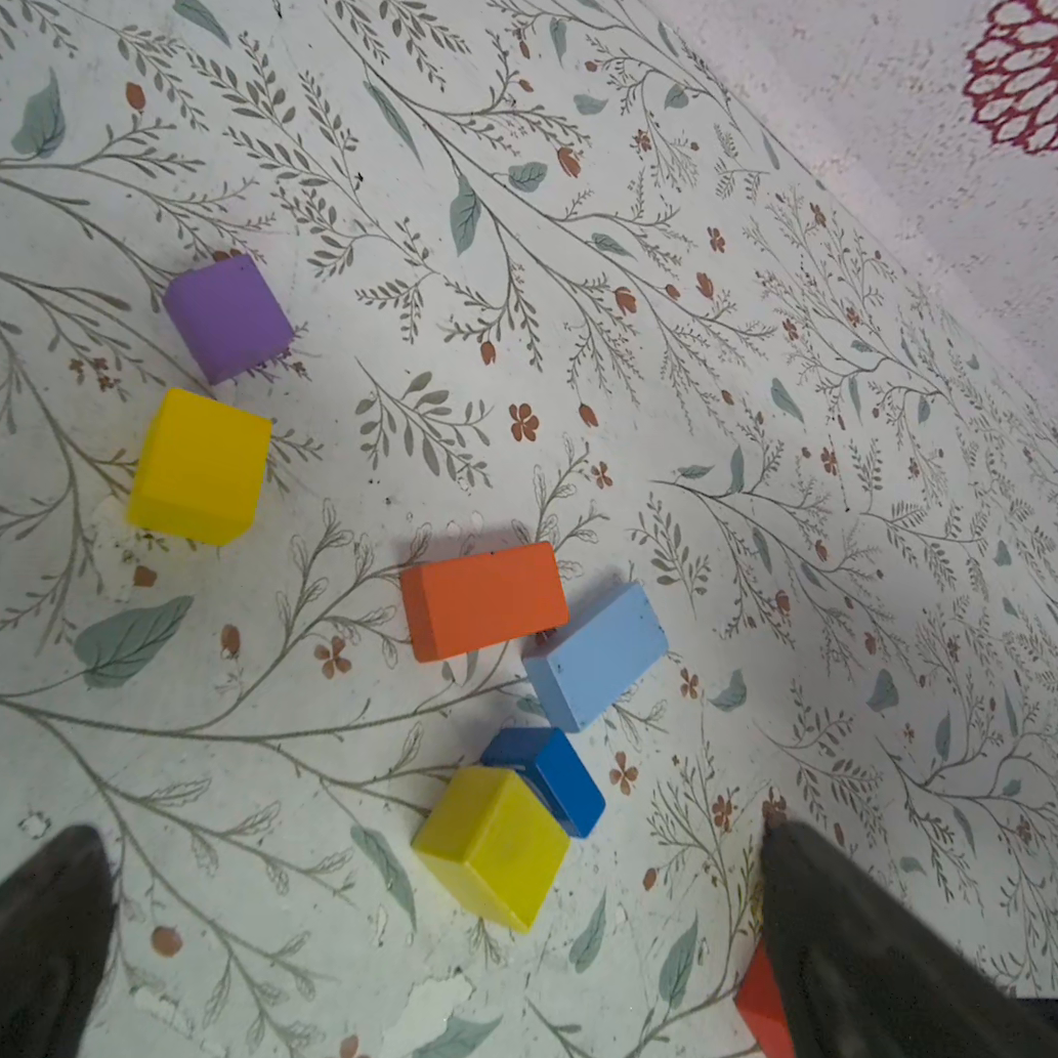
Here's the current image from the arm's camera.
Determine whether the purple block is narrower than 0.7 inches.
Answer: no
Find the distance between the yellow cube near (x=491, y=844) and the camera. Reply in plain English.
Answer: 7.8 inches.
